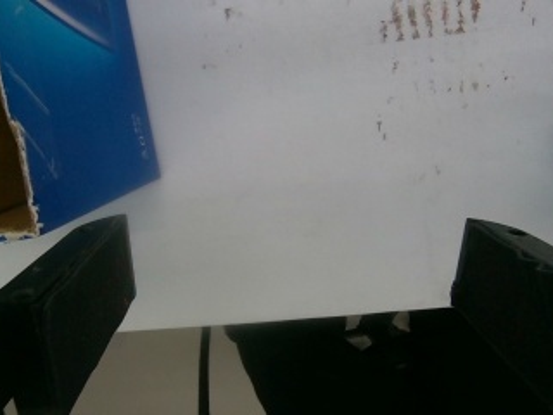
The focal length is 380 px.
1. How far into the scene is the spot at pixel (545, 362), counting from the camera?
72 mm.
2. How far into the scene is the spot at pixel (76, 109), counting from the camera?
187 mm.
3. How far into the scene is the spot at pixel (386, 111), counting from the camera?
297 mm.
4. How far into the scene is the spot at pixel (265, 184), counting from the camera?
310 mm.
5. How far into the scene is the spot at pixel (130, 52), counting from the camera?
271 mm.
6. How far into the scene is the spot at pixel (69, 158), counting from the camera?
176 mm.
